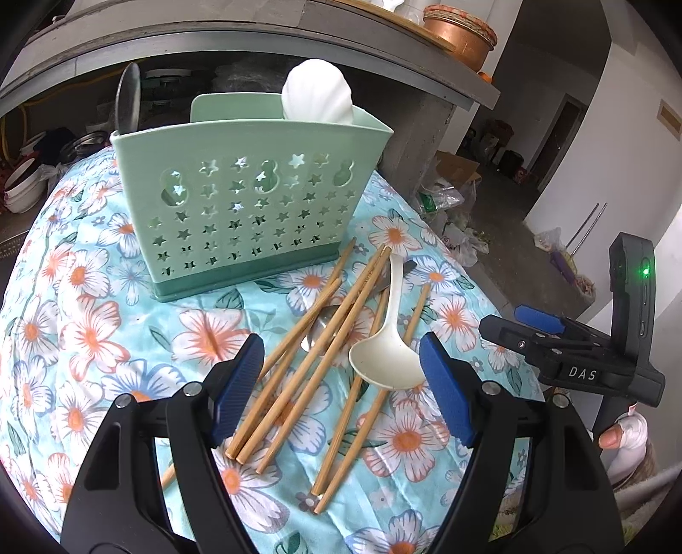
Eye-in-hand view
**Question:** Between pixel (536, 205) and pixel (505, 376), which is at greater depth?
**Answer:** pixel (536, 205)

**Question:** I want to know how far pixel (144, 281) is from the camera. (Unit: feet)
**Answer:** 0.6

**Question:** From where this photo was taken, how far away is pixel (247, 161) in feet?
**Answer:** 0.4

